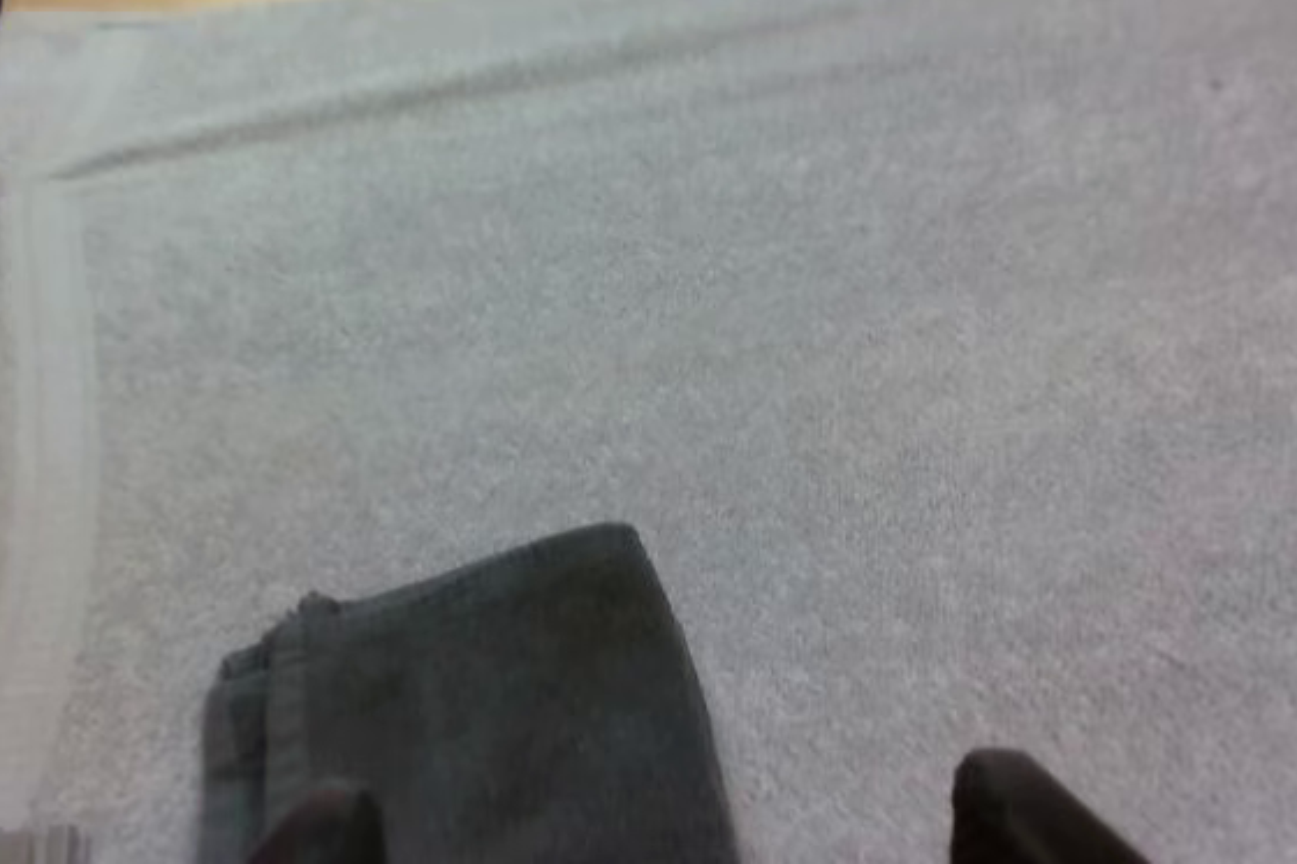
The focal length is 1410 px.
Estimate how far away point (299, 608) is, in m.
0.42
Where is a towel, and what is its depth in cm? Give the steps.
Location: (487, 689)
Edges: (209, 693), (702, 693)
Size in pixels = 702 - 209 = 493 px
Actual size: about 14.3 cm
Distance = focal length * actual size / size in pixels = 1410 * 14.3 / 493 = 40.9 cm
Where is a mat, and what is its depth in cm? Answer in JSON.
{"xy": [42, 448], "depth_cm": 46.6}
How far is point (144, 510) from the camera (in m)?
0.46
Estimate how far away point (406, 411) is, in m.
0.47
